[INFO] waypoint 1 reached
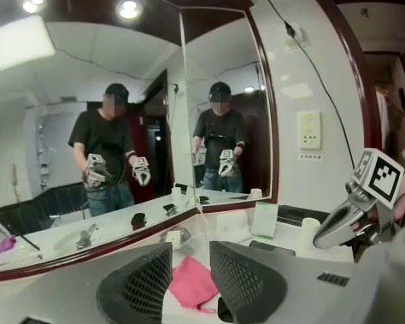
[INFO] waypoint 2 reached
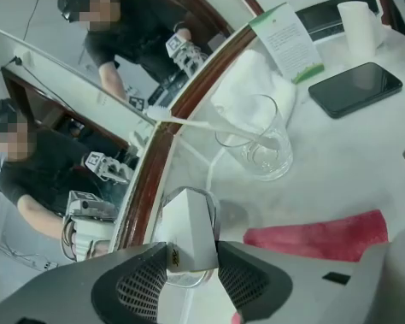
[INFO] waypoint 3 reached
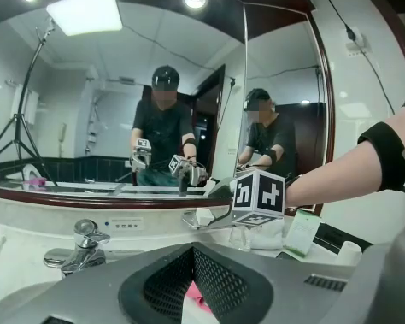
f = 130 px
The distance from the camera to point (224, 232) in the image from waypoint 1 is 0.46 meters.
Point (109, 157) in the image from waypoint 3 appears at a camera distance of 1.93 meters.
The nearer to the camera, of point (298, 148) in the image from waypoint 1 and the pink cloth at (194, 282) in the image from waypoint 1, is the pink cloth at (194, 282) in the image from waypoint 1.
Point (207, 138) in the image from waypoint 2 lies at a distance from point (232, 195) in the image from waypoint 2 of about 0.11 meters.
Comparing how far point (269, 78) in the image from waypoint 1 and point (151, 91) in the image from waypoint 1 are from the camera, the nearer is point (269, 78) in the image from waypoint 1.
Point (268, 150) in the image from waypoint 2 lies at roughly 0.16 meters from the camera.
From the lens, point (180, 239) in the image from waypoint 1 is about 0.36 meters away.
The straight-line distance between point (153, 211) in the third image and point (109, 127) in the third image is 2.19 meters.
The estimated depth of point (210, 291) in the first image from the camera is 0.23 meters.
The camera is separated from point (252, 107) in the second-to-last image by 0.19 meters.
